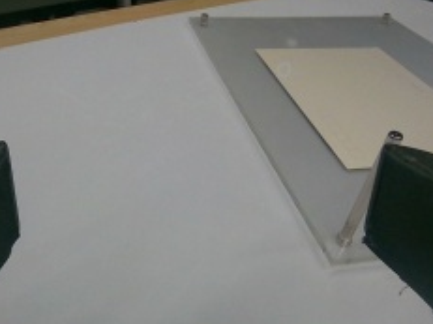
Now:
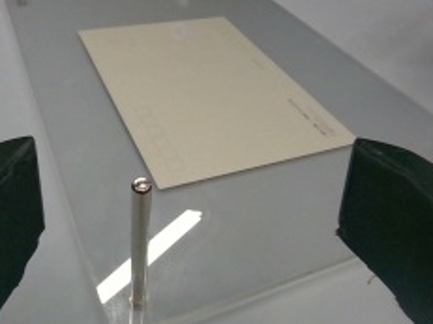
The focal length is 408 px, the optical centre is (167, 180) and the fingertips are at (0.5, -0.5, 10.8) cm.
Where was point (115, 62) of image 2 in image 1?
[292, 75]
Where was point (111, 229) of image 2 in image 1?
[313, 191]
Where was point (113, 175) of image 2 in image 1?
[307, 155]
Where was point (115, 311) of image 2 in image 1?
[328, 244]
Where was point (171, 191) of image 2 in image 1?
[355, 172]
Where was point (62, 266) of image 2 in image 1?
[278, 213]
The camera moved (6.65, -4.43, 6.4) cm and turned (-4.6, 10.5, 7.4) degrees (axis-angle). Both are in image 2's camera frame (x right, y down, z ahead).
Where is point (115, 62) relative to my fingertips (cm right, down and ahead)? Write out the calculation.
Match in image 1: (292, 75)
Lens distortion: small
Without the rotation = (292, 75) rotated by (4.6, -10.5, -7.4) degrees = (200, 33)
Shift in x = 200 - 115 = 85 px
Pixels from centre = 200 - 167 = 33 px
Depth = (focal length * move right - pixels from centre * move ahead) / shift = (408 * 6.65 - 33 * 6.4) / 85 = (2713.2 - 211.2) / 85 = 2502 / 85 = 29.4 cm
Right of the camera = (x - centre x) * depth / focal length = (115 - 167) * 29.4 / 408 = -3.7 cm
Down from the camera = (y - centre y) * depth / focal length = (62 - 180) * 29.4 / 408 = -8.5 cm
Offset = (right, down, depth) - fingertips = (-3.7, -8.5, 29.4) - (0.5, -0.5, 10.8) = (-4.2, -8.0, 18.6) cm
Between the fingers? no
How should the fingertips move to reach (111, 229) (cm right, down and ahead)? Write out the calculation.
Match in image 1: (313, 191)
Lens distortion: small
Without the rotation = (313, 191) rotated by (4.6, -10.5, -7.4) degrees = (232, 145)
Shift in x = 232 - 111 = 121 px
Pixels from centre = 232 - 167 = 65 px
Depth = (focal length * move right - pixels from centre * move ahead) / shift = (408 * 6.65 - 65 * 6.4) / 121 = (2713.2 - 416) / 121 = 2297.2 / 121 = 19.0 cm
Right of the camera = (x - centre x) * depth / focal length = (111 - 167) * 19.0 / 408 = -2.6 cm
Down from the camera = (y - centre y) * depth / focal length = (229 - 180) * 19.0 / 408 = 2.3 cm
Offset = (right, down, depth) - fingertips = (-2.6, 2.3, 19.0) - (0.5, -0.5, 10.8) = (-3.1, 2.8, 8.2) cm
Between the fingers? no
